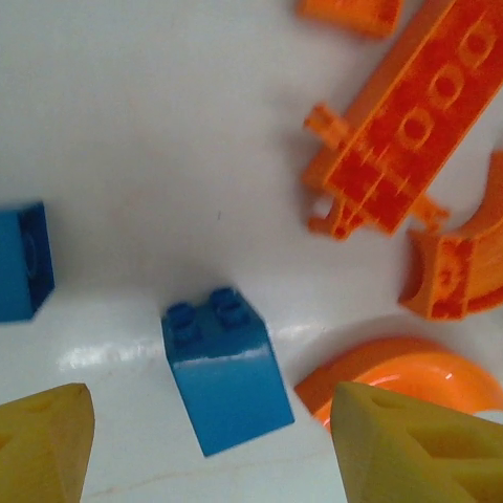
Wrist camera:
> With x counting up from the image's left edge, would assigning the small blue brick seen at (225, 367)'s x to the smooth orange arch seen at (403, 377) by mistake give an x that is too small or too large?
too small
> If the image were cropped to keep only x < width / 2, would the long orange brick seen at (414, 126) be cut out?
yes
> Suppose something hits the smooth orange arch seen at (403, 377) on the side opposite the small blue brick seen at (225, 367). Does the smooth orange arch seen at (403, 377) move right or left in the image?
left
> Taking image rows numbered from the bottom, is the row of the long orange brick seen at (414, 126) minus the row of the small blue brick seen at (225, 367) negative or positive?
positive
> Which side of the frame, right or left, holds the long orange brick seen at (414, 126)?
right
